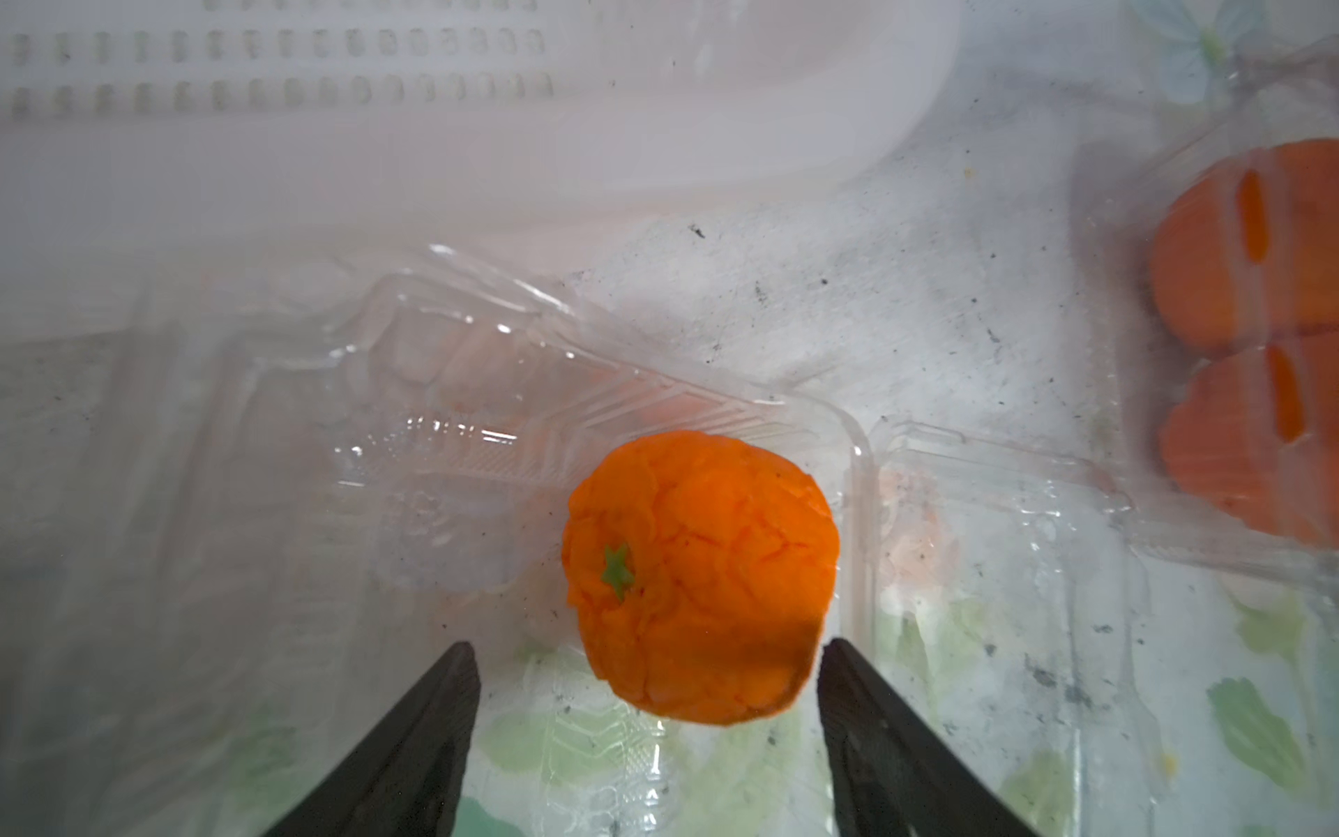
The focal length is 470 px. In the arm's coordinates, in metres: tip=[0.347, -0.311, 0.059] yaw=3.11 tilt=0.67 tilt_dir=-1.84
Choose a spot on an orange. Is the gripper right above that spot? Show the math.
Orange: pixel (698, 575)
Spot straight below the gripper: (655, 670)
Gap right in the image ≈ 0.008 m
Gap up in the image ≈ 0.018 m
Image right, in the arm's axes = (cos(yaw), sin(yaw)) = (cos(3.11), sin(3.11)) = (-1.000, 0.032)
Image up, in the arm's axes = (-sin(yaw), cos(yaw)) = (-0.032, -1.000)
Move = gap right × image right + gap up × image up = 0.008 × (-1.000, 0.032) + 0.018 × (-0.032, -1.000) = (-0.009, -0.018) m
Goal = tip + move = (0.347, -0.311) + (-0.009, -0.018) = (0.338, -0.329) m
Distance to move = √((-0.009)² + (-0.018)²) = 0.02012 m
Lined up (within 0.02 m)? 0.02012 ≥ 0.02, so no
